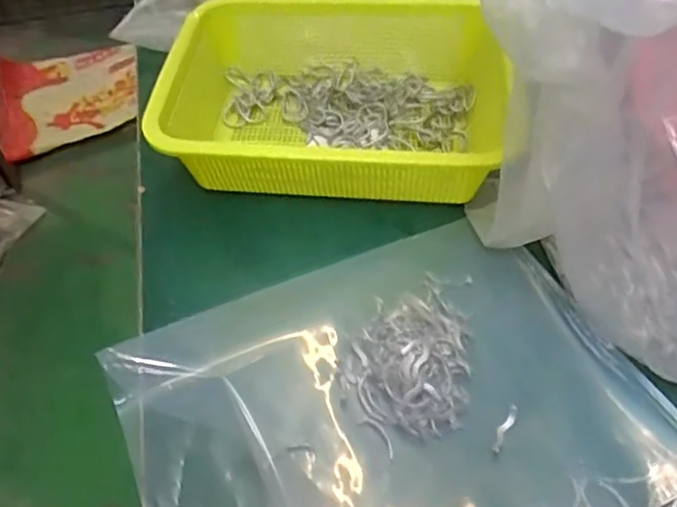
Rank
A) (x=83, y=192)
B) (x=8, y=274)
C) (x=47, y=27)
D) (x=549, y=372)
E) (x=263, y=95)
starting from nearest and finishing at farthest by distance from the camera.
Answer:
(x=549, y=372)
(x=263, y=95)
(x=8, y=274)
(x=83, y=192)
(x=47, y=27)

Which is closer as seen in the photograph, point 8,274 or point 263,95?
point 263,95

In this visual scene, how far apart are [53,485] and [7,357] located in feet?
0.937

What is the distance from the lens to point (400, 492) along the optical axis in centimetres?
34.8

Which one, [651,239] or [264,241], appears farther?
[264,241]

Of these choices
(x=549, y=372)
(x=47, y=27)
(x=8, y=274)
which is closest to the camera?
(x=549, y=372)

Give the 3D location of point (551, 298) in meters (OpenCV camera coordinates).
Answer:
(0.143, 0.030, 0.412)

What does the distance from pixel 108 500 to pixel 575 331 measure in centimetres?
94.2

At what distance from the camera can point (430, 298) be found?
41.5 centimetres

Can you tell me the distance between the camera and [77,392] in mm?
1184

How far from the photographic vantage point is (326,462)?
357mm

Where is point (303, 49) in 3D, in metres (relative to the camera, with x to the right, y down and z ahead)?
(-0.031, -0.179, 0.537)

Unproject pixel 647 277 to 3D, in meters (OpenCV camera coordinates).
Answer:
(0.204, 0.016, 0.410)

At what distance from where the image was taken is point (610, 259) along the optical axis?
413 mm

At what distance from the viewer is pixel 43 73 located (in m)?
1.721

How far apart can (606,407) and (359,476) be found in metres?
0.156

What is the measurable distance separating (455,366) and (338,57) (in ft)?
0.967

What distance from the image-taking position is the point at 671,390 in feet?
1.229

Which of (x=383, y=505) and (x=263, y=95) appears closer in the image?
(x=383, y=505)

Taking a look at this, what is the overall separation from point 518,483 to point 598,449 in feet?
0.173

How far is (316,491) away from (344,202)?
0.217 meters

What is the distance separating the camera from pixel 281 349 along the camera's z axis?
39.3cm

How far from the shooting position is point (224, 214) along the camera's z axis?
1.592 feet
